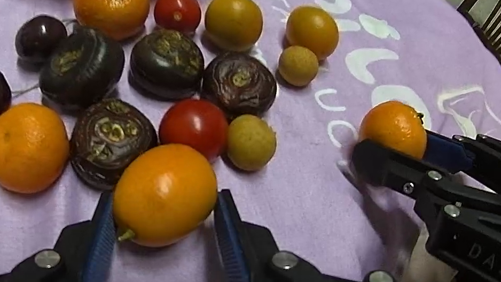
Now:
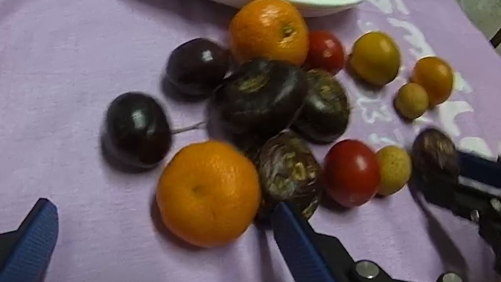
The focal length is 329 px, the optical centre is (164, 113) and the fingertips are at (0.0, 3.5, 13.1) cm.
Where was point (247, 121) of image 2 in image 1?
[59, 88]
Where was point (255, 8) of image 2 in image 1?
out of view
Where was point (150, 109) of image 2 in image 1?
out of view
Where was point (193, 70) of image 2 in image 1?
[32, 44]
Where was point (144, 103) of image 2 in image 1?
out of view
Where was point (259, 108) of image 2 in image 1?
[72, 76]
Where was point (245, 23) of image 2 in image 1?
out of view
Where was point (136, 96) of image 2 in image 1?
out of view
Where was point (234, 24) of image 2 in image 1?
out of view
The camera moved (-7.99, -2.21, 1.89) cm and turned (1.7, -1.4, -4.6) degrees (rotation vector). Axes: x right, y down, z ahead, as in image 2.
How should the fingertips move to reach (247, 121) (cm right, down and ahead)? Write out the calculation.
Same point in image 1: (59, 88)
Lens distortion: small
Without the rotation = (59, 88) rotated by (-1.7, 1.4, 4.6) degrees = (70, 90)
Disparity in x = 70 - 247 = -177 px
Pixels from centre = 70 - 164 = -94 px
Depth = (focal length * move right - pixels from centre * move ahead) / disparity = (329 * (-7.99) - (-94) * 1.89) / (-177) = (-2628.71 - (-177.66)) / (-177) = -2451.05 / (-177) = 13.8 cm
Right of the camera = (x - centre x) * depth / focal length = (247 - 164) * 13.8 / 329 = 3.5 cm
Down from the camera = (y - centre y) * depth / focal length = (121 - 113) * 13.8 / 329 = 0.3 cm
Offset = (right, down, depth) - fingertips = (3.5, 0.3, 13.8) - (0.0, 3.5, 13.1) = (3.5, -3.2, 0.7) cm
Would the fingertips close on that exact spot? no
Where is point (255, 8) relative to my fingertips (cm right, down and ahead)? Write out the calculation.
Same point in image 1: out of view, so can't triangulate
Depth by eye: about 16.1 cm
Right of the camera: about 4.8 cm
Down from the camera: about -5.5 cm
Offset = (right, down, depth) - fingertips = (4.8, -5.5, 16.1) - (0.0, 3.5, 13.1) = (4.8, -9.0, 3.0) cm
Would the fingertips close on that exact spot? no
